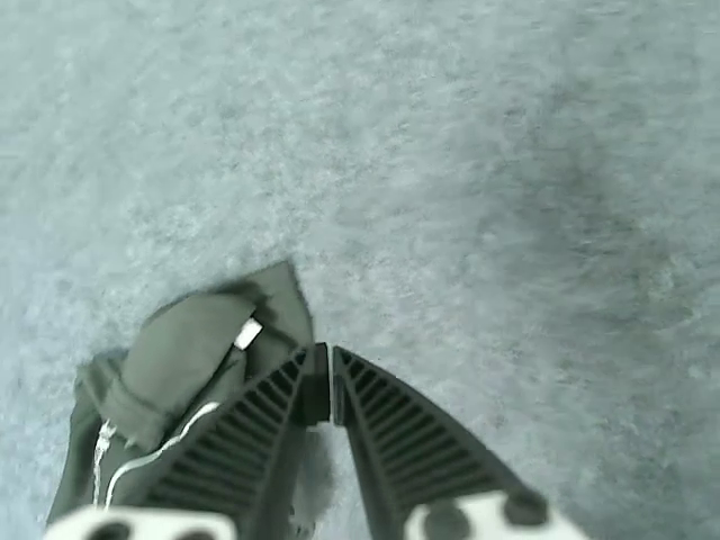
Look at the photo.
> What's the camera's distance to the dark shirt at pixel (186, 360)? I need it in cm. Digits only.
27.6
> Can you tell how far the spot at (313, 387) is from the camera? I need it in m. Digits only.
0.120
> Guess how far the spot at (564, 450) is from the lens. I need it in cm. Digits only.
27.4
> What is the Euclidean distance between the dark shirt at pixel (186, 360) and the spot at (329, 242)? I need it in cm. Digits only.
10.6
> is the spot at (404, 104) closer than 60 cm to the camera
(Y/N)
Y
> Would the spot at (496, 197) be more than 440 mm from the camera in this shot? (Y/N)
N
